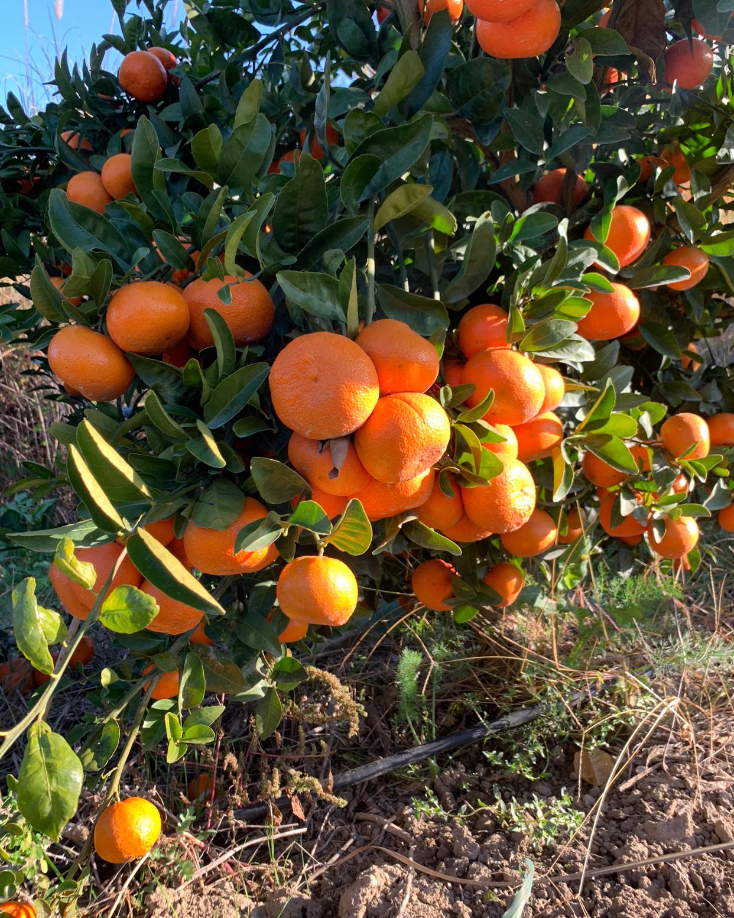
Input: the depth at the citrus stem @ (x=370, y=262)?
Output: About 63.0 cm.
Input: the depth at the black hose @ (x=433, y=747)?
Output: About 103.0 cm.
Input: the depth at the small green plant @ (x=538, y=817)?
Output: About 91.0 cm.
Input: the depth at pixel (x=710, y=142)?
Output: About 87.2 cm.
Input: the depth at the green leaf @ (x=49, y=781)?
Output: About 48.5 cm.
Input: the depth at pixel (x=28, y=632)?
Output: About 49.1 cm.
